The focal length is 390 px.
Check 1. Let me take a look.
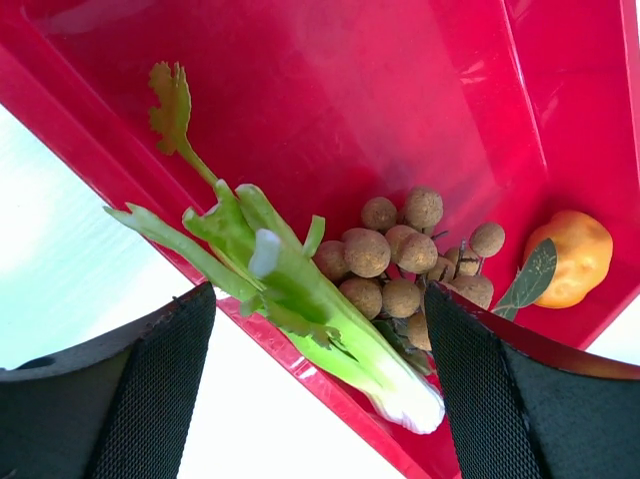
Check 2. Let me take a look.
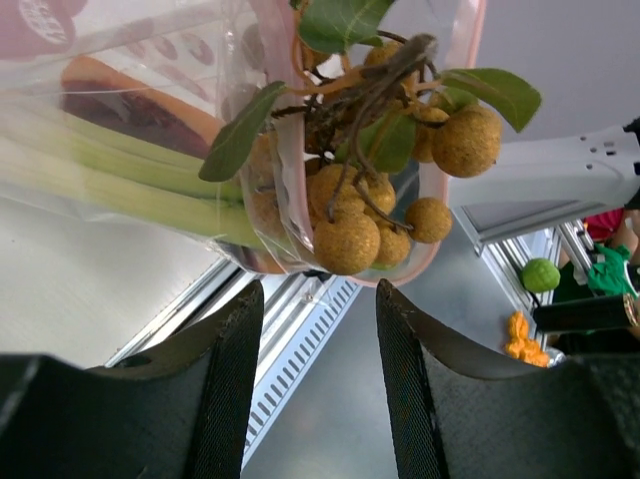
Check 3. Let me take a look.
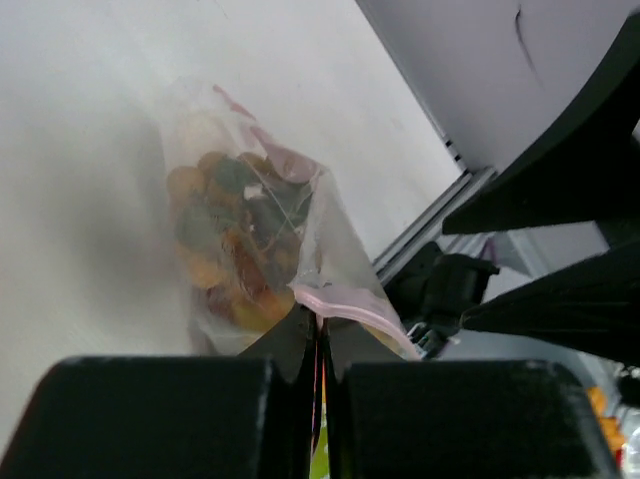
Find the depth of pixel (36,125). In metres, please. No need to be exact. 0.37
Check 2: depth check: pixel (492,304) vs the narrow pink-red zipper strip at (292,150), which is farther pixel (492,304)
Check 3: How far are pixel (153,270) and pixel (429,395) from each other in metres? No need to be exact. 0.42
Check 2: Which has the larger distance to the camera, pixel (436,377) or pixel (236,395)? pixel (236,395)
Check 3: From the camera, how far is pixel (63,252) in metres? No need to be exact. 0.37
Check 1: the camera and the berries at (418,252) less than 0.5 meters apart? yes
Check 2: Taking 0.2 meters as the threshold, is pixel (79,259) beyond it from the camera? yes
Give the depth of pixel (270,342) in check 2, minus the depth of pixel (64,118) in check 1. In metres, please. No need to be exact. 0.27
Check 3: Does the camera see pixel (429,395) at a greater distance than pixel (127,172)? no
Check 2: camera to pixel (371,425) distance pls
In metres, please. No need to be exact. 0.46
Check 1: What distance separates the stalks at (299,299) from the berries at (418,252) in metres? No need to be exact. 0.09
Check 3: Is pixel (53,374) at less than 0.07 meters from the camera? yes
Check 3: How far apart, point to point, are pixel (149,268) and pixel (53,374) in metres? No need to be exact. 0.40
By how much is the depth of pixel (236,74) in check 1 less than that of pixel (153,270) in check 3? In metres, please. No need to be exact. 0.19
